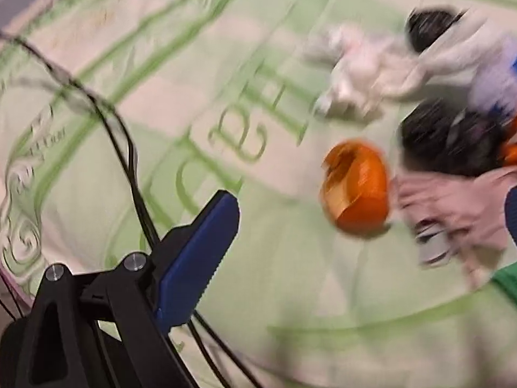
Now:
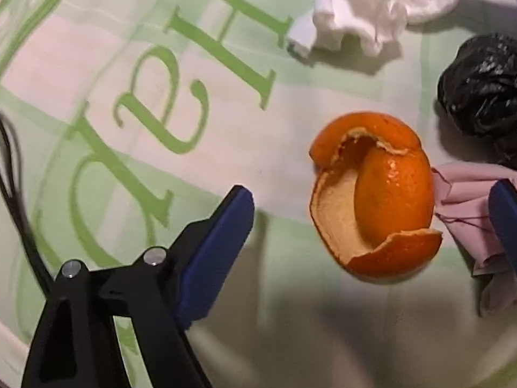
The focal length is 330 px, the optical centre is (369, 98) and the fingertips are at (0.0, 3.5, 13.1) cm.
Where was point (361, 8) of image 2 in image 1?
[357, 89]
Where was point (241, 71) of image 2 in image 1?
[288, 122]
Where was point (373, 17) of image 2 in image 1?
[365, 94]
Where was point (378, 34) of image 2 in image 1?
[366, 104]
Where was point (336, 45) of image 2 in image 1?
[342, 111]
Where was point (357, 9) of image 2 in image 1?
[354, 89]
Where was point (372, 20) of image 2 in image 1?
[364, 96]
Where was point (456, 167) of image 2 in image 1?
[408, 175]
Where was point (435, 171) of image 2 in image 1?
[395, 178]
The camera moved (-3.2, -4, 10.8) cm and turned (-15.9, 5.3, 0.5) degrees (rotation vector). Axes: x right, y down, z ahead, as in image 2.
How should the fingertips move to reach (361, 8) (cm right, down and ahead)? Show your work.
Same point in image 1: (357, 89)
Lens distortion: small
Without the rotation = (357, 89) rotated by (15.9, -5.3, -0.5) degrees = (324, -6)
Parallax in x = 324 - 361 = -37 px
Pixels from centre = 324 - 369 = -45 px
Depth = (focal length · move right - pixels from centre · move ahead) / parallax = (330 · (-3.2) - (-45) · 10.8) / (-37) = (-1056 - (-486)) / (-37) = -570 / (-37) = 15.4 cm
Right of the camera = (x - centre x) · depth / focal length = (361 - 369) · 15.4 / 330 = -0.4 cm
Down from the camera = (y - centre y) · depth / focal length = (8 - 98) · 15.4 / 330 = -4.2 cm
From the fingertips = (right, down, depth) - fingertips = (-0.4, -4.2, 15.4) - (0.0, 3.5, 13.1) = (-0.4, -7.7, 2.3) cm
Would the fingertips close on that exact spot? no
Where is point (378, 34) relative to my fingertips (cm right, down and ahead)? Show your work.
Same point in image 1: (366, 104)
Lens distortion: small
Without the rotation = (366, 104) rotated by (15.9, -5.3, -0.5) degrees = (334, 10)
Parallax in x = 334 - 378 = -44 px
Pixels from centre = 334 - 369 = -35 px
Depth = (focal length · move right - pixels from centre · move ahead) / parallax = (330 · (-3.2) - (-35) · 10.8) / (-44) = (-1056 - (-378)) / (-44) = -678 / (-44) = 15.4 cm
Right of the camera = (x - centre x) · depth / focal length = (378 - 369) · 15.4 / 330 = 0.4 cm
Down from the camera = (y - centre y) · depth / focal length = (34 - 98) · 15.4 / 330 = -3.0 cm
From the fingertips = (right, down, depth) - fingertips = (0.4, -3.0, 15.4) - (0.0, 3.5, 13.1) = (0.4, -6.5, 2.3) cm
Would the fingertips close on that exact spot? no
